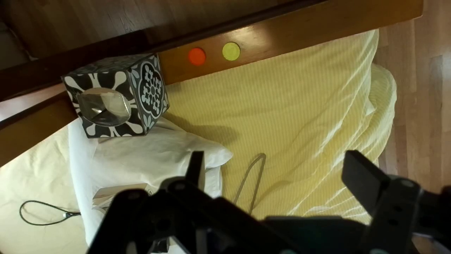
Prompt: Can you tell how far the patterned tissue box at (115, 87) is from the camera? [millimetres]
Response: 415 mm

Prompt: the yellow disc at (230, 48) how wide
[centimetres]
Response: 3.4 cm

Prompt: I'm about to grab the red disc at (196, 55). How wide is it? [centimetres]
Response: 3.6 cm

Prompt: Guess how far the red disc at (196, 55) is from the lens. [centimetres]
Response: 51.9 cm

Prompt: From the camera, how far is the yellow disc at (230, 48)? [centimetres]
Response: 50.4 cm

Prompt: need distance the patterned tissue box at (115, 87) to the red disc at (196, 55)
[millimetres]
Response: 177 mm

